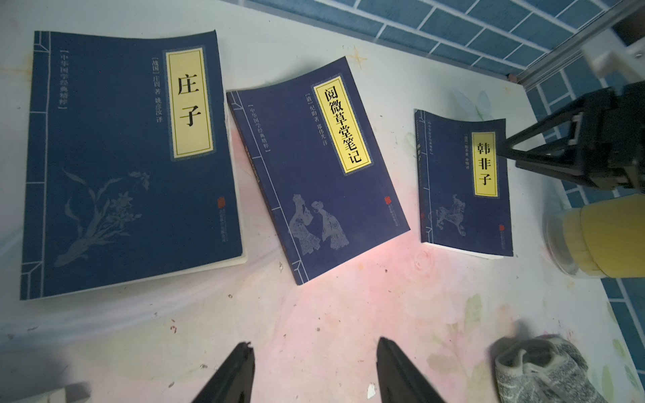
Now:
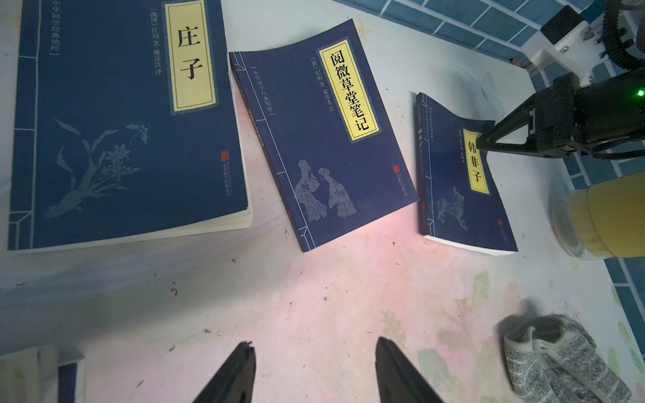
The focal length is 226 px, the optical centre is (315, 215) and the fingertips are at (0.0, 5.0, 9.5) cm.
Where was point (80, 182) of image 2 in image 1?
[86, 231]
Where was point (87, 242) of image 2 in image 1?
[93, 288]
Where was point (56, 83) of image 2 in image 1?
[65, 136]
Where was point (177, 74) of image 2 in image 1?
[177, 121]
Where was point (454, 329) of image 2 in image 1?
[445, 354]
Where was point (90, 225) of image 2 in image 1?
[96, 271]
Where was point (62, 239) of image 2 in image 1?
[70, 286]
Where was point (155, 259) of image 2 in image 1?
[155, 298]
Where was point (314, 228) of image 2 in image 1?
[307, 261]
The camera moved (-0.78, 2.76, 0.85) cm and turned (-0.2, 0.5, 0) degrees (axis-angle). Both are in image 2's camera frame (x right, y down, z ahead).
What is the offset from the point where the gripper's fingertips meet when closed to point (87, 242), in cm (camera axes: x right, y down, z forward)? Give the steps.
Same point in image 1: (93, 288)
Lens distortion: small
With the camera's turn undone = (93, 288) rotated by (0.2, -0.5, 0) degrees = (89, 288)
Disparity in y = 288 - 242 = 46 px
Pixels from centre = 288 - 215 = 73 px
Depth = (focal length * move down - pixels from centre * move ahead) / disparity = (226 * 2.76 - 73 * 0.85) / 46 = (623.76 - 62.05) / 46 = 561.71 / 46 = 12.2 cm
Right of the camera ~ -12.3 cm
Down from the camera ~ 1.3 cm
From the fingertips = (right, down, depth) - fingertips = (-12.3, 1.3, 12.2) - (0.0, 5.0, 9.5) = (-12.3, -3.7, 2.7) cm
Would the fingertips close on that exact spot? no
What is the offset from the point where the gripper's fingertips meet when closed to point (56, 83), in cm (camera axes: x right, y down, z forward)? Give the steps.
Same point in image 1: (65, 136)
Lens distortion: small
With the camera's turn undone = (65, 136) rotated by (0.2, -0.5, 0) degrees = (60, 134)
Disparity in y = 134 - 83 = 51 px
Pixels from centre = 134 - 215 = -81 px
Depth = (focal length * move down - pixels from centre * move ahead) / disparity = (226 * 2.76 - (-81) * 0.85) / 51 = (623.76 - (-68.85)) / 51 = 692.61 / 51 = 13.6 cm
Right of the camera ~ -15.5 cm
Down from the camera ~ -7.5 cm
From the fingertips = (right, down, depth) - fingertips = (-15.5, -7.5, 13.6) - (0.0, 5.0, 9.5) = (-15.5, -12.5, 4.1) cm
Would the fingertips close on that exact spot? no
